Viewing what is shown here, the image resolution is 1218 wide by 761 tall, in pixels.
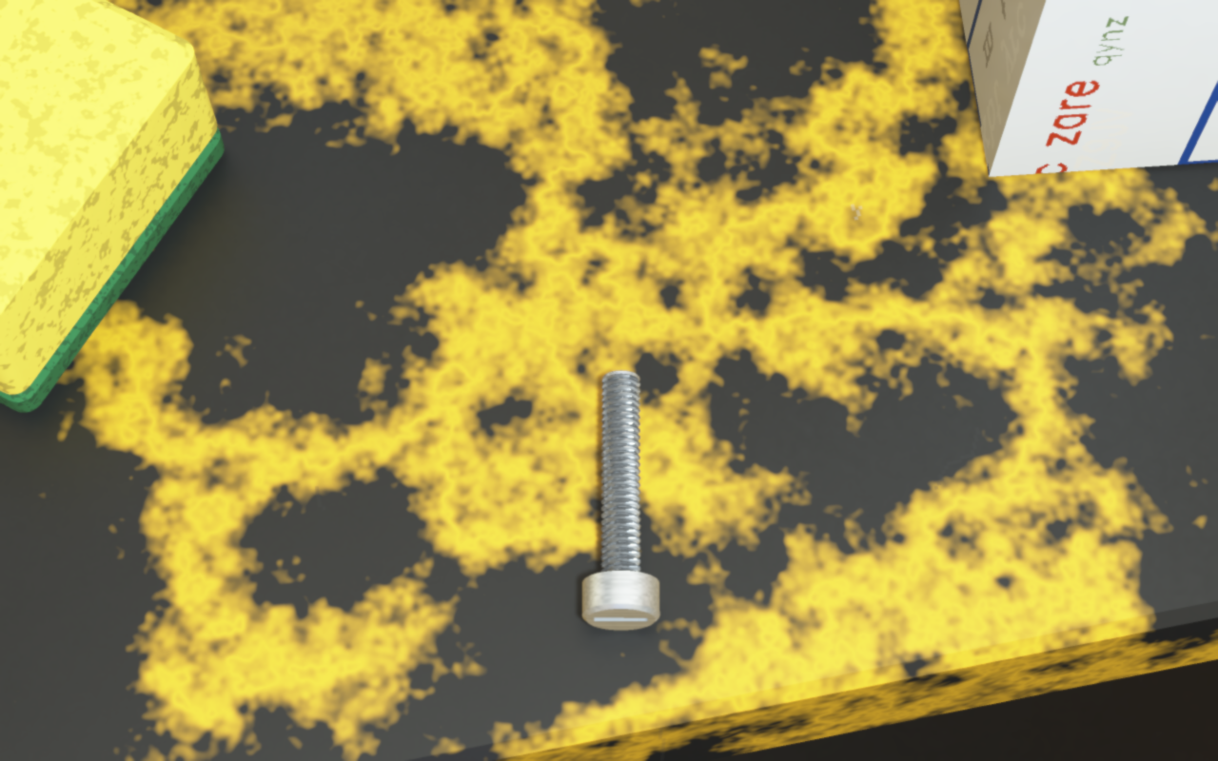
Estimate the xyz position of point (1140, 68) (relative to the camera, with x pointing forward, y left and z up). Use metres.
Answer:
(0.324, -0.080, 0.047)

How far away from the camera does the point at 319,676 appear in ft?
1.040

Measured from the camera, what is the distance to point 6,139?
31.8cm

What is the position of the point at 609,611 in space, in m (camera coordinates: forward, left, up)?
(0.311, 0.000, -0.033)

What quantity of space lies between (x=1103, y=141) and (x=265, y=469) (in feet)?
0.467

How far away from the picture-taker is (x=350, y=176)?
1.154 ft

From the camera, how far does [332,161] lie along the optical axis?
0.353 meters

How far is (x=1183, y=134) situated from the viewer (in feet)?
1.125

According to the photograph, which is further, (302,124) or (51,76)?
(302,124)

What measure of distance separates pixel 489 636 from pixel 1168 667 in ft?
0.366

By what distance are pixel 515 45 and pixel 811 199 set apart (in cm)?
5.7

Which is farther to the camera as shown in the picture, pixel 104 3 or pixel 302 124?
pixel 302 124

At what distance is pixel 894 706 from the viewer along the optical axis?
13.09 inches

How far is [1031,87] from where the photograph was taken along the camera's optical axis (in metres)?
0.326

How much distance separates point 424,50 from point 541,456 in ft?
0.252

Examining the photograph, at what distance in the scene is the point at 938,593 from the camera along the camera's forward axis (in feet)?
1.057

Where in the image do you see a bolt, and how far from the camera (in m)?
[620,575], 0.311 m
